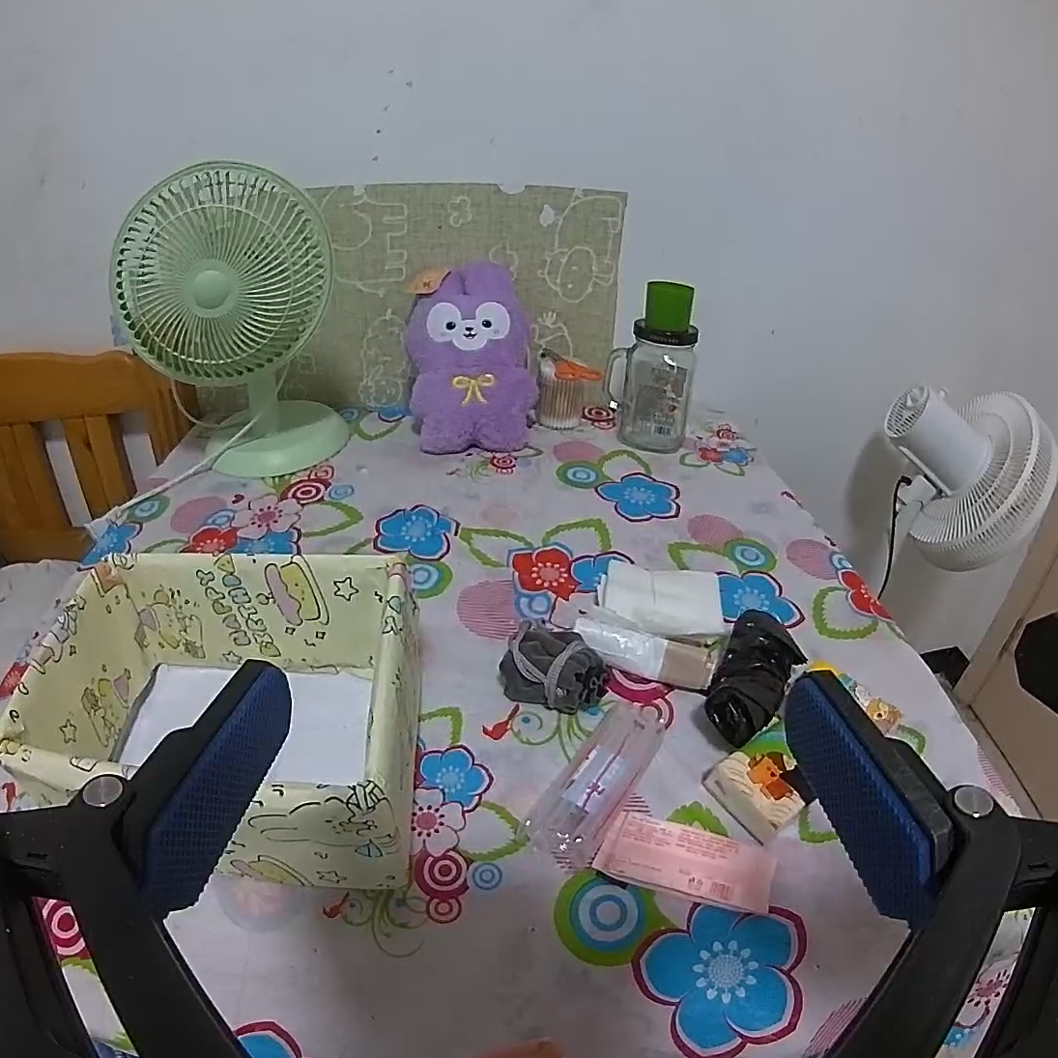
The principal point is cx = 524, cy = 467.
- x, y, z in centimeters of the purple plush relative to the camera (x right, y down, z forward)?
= (-7.0, -14.7, 62.0)
